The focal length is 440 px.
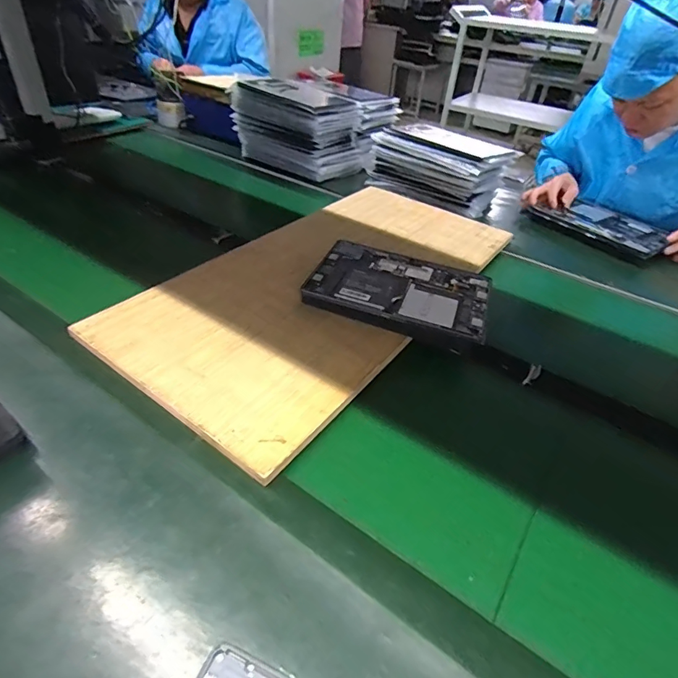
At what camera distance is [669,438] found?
562mm

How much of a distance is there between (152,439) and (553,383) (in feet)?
1.673

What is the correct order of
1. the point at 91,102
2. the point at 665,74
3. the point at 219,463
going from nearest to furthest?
the point at 219,463
the point at 665,74
the point at 91,102

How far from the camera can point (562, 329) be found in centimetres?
81.8

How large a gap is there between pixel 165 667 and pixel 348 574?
0.149 meters

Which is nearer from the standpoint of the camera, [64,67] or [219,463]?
[219,463]

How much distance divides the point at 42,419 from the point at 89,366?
82 millimetres

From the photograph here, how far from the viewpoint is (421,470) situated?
459 mm

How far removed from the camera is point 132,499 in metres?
0.410

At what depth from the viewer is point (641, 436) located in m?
0.572

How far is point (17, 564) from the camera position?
0.369 metres

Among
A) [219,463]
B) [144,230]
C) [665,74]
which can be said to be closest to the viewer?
[219,463]

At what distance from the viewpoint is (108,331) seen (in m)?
0.565

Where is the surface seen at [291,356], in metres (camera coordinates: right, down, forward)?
(-0.059, 0.022, 0.546)

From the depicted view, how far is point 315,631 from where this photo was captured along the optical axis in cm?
33.4

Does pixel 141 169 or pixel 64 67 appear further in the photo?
pixel 141 169

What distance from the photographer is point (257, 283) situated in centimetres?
65.7

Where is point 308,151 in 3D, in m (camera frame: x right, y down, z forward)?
(-0.074, -0.444, 1.033)

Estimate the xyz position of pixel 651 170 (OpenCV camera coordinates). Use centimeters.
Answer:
(68.6, -37.2, 97.4)

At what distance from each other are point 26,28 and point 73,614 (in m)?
1.049

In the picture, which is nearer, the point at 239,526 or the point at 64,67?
the point at 239,526

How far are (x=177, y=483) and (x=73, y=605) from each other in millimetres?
117

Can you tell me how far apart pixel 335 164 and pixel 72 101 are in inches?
27.06
